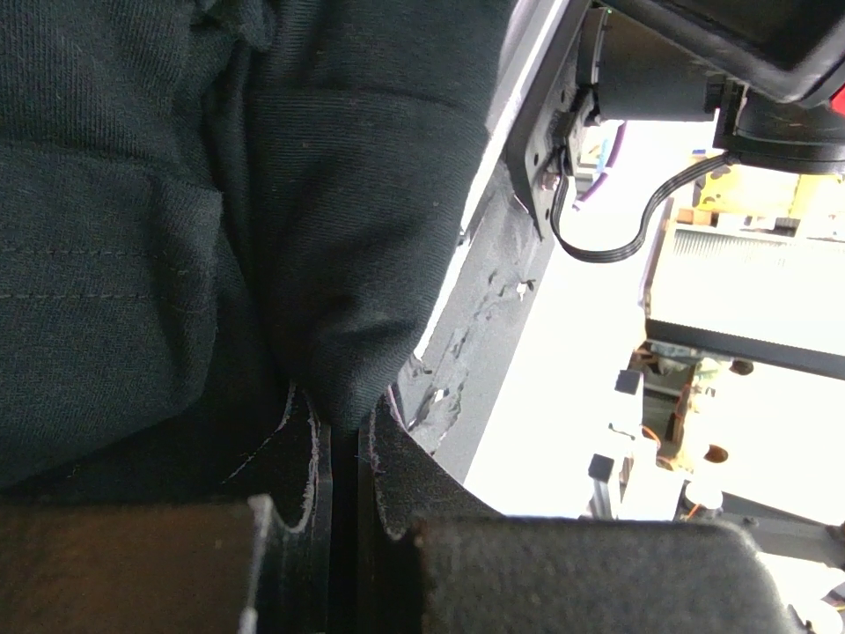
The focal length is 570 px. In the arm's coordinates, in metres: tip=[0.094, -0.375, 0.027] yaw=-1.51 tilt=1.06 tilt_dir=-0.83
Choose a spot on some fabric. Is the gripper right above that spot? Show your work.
Fabric: at (44, 199)
Where the gripper would land: (295, 379)
Gap right in the image ≈ -0.061 m
Gap up in the image ≈ 0.052 m
Image right, in the arm's axes = (cos(yaw), sin(yaw)) = (cos(-1.51), sin(-1.51)) = (0.061, -0.998)
Image up, in the arm's axes = (-sin(yaw), cos(yaw)) = (0.998, 0.061)
Move = gap right × image right + gap up × image up = -0.061 × (0.061, -0.998) + 0.052 × (0.998, 0.061) = (0.048, 0.064) m
Goal = tip + move = (0.094, -0.375) + (0.048, 0.064) = (0.142, -0.311) m
Length of the move = √(0.048² + 0.064²) = 0.080 m
Lined up (within 0.02 m)? 0.080 ≥ 0.02, so no
